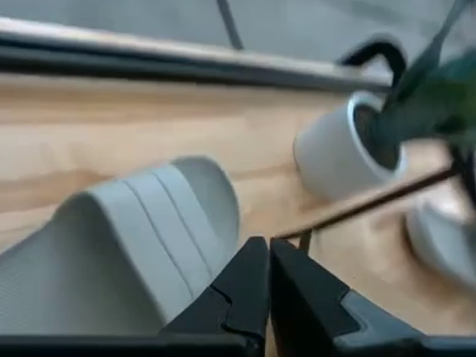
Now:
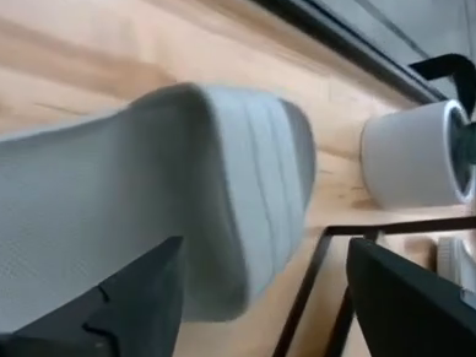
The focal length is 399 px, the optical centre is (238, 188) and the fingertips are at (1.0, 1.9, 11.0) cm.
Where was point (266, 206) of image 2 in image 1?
[172, 257]
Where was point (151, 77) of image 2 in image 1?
[76, 180]
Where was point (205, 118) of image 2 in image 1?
[101, 214]
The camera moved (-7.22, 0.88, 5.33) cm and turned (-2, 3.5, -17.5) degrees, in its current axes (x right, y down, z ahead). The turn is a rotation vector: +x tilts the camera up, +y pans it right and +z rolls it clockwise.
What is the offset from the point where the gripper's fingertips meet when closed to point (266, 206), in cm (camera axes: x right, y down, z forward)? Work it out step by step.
Match in image 1: (172, 257)
Lens distortion: small
Corrected for the turn = (172, 257) rotated by (2, -3.5, 17.5) degrees = (132, 217)
Shift in x = 132 - 266 = -134 px
Pixels from centre = 132 - 238 = -106 px
Depth = (focal length × move right - pixels from centre × move ahead) / shift = (399 × (-7.22) - (-106) × 5.33) / (-134) = (-2880.78 - (-564.98)) / (-134) = -2315.8 / (-134) = 17.3 cm
Right of the camera = (x - centre x) × depth / focal length = (266 - 238) × 17.3 / 399 = 1.2 cm
Down from the camera = (y - centre y) × depth / focal length = (206 - 188) × 17.3 / 399 = 0.8 cm
Offset = (right, down, depth) - fingertips = (1.2, 0.8, 17.3) - (1.0, 1.9, 11.0) = (0.2, -1.1, 6.3) cm
Is that point where the fingertips would close? no
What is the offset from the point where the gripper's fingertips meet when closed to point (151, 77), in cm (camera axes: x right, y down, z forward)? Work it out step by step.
Match in image 1: (76, 180)
Lens distortion: small
Corrected for the turn = (76, 180) rotated by (2, -3.5, 17.5) degrees = (59, 112)
Shift in x = 59 - 151 = -92 px
Pixels from centre = 59 - 238 = -179 px
Depth = (focal length × move right - pixels from centre × move ahead) / shift = (399 × (-7.22) - (-179) × 5.33) / (-92) = (-2880.78 - (-954.07)) / (-92) = -1926.71 / (-92) = 20.9 cm
Right of the camera = (x - centre x) × depth / focal length = (151 - 238) × 20.9 / 399 = -4.6 cm
Down from the camera = (y - centre y) × depth / focal length = (77 - 188) × 20.9 / 399 = -5.8 cm
Offset = (right, down, depth) - fingertips = (-4.6, -5.8, 20.9) - (1.0, 1.9, 11.0) = (-5.6, -7.7, 9.9) cm
Is that point where the fingertips would close? no
